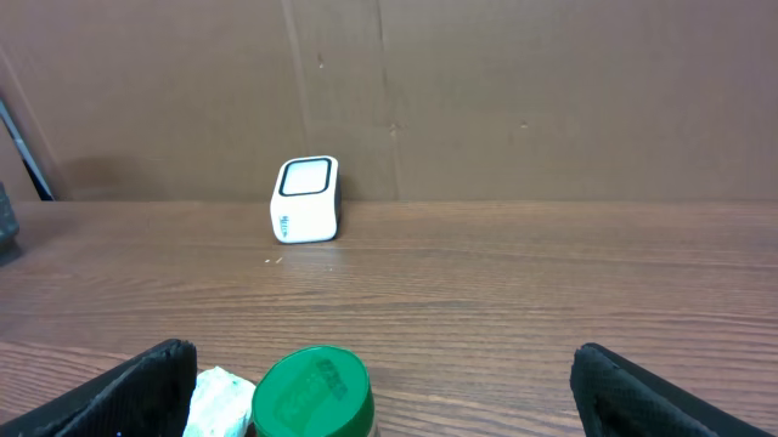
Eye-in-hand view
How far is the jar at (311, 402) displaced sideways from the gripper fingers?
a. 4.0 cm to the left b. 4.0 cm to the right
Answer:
a. 4.0 cm to the left
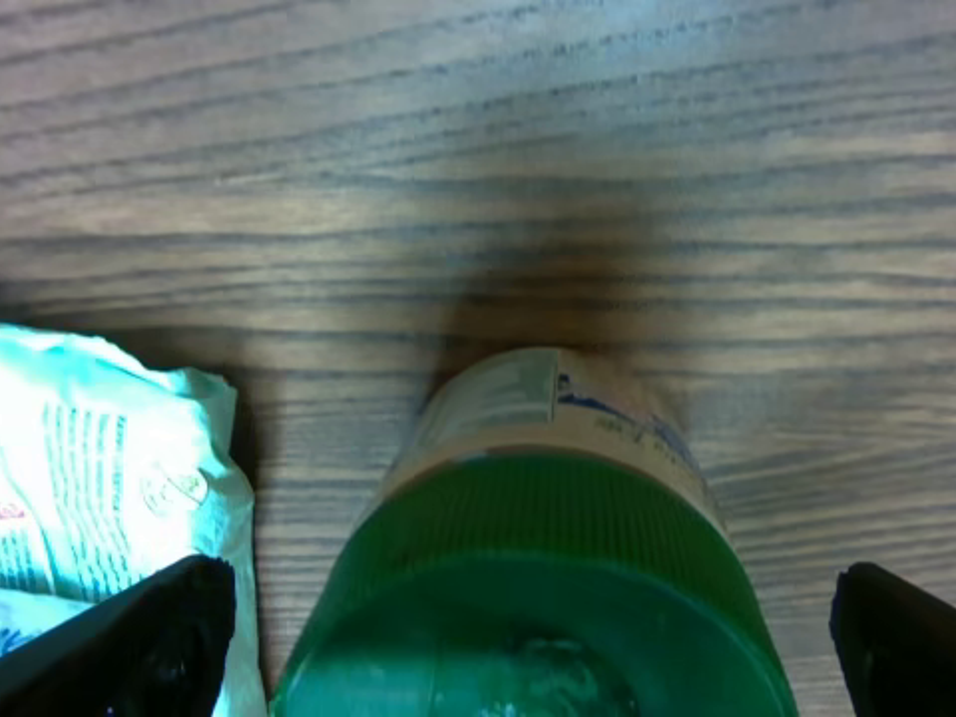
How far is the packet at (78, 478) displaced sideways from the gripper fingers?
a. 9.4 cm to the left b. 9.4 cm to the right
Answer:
a. 9.4 cm to the left
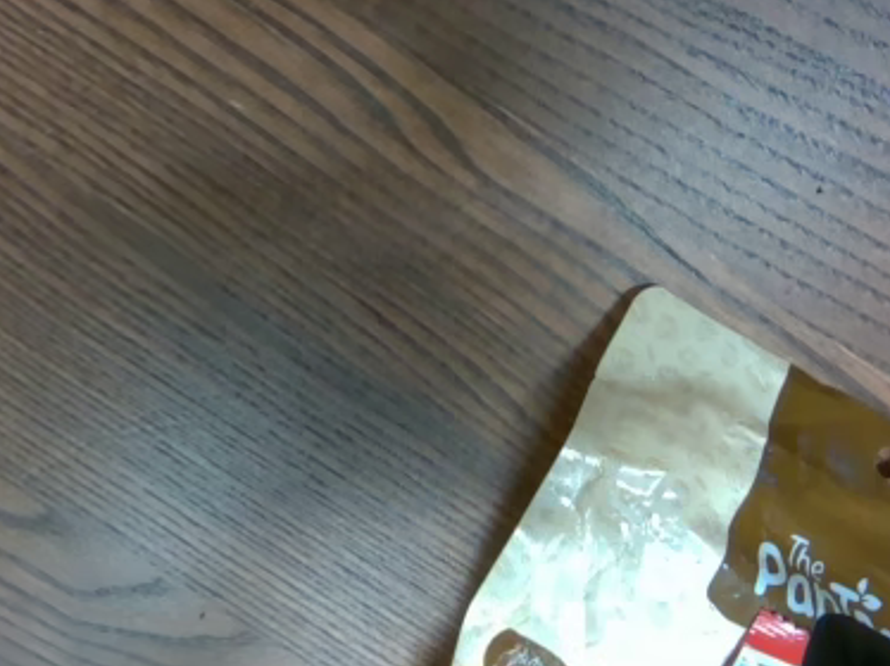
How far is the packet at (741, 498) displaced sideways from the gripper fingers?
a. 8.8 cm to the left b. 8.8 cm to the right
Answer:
b. 8.8 cm to the right
